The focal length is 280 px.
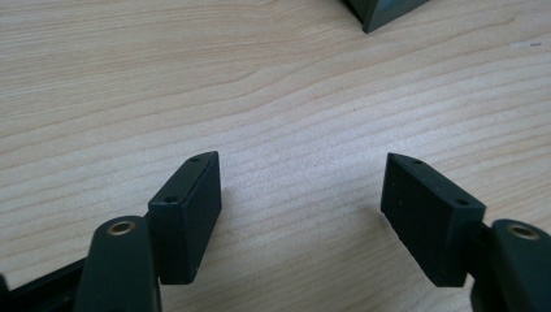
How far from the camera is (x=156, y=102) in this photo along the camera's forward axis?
5.25 inches

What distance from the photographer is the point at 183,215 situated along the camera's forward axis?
0.065 metres

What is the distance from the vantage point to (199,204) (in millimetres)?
74

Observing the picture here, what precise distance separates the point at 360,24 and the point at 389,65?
33 mm

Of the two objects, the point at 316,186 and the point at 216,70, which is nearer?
the point at 316,186

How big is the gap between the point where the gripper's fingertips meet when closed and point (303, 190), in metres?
0.009

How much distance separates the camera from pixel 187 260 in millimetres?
68

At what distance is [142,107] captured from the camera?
0.432 ft

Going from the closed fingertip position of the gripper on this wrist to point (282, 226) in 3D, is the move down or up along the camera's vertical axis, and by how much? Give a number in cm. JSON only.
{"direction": "down", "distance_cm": 2.0}

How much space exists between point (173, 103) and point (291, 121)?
0.057 metres

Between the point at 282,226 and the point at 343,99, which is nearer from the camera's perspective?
the point at 282,226

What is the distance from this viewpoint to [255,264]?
10.5 centimetres

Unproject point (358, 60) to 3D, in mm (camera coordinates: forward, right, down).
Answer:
(151, 44, -51)

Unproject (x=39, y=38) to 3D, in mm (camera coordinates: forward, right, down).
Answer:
(146, -123, -62)

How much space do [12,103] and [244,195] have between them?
0.117 meters

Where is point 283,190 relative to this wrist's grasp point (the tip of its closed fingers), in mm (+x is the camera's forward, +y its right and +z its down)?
(5, -6, 7)

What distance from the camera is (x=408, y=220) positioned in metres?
0.082

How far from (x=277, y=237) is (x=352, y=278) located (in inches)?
1.25

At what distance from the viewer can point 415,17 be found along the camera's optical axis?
0.167 metres

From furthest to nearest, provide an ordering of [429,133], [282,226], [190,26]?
[190,26], [429,133], [282,226]

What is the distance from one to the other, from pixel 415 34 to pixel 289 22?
0.073 meters

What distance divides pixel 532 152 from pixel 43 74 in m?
0.237

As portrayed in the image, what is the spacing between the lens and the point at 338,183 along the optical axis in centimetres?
12.1

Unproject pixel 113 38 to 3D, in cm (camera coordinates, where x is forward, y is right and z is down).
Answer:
(14.9, -8.6, -6.3)

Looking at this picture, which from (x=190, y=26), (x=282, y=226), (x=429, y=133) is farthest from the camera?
(x=190, y=26)

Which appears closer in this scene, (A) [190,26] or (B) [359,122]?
(B) [359,122]

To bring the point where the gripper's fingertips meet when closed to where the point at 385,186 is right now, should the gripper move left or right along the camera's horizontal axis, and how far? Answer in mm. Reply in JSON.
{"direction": "right", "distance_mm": 27}
